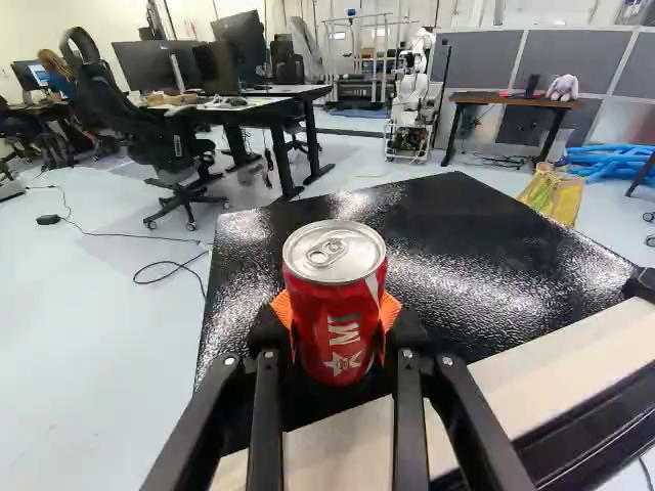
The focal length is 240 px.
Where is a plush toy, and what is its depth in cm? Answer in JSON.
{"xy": [563, 87], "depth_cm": 201.2}
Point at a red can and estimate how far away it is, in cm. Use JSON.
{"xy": [337, 306], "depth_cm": 12.1}
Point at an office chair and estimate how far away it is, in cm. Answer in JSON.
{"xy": [164, 137], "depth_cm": 150.2}
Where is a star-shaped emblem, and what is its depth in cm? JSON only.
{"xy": [343, 363], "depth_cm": 15.4}
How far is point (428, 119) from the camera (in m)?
2.602
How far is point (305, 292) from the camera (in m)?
0.120
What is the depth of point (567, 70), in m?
2.249
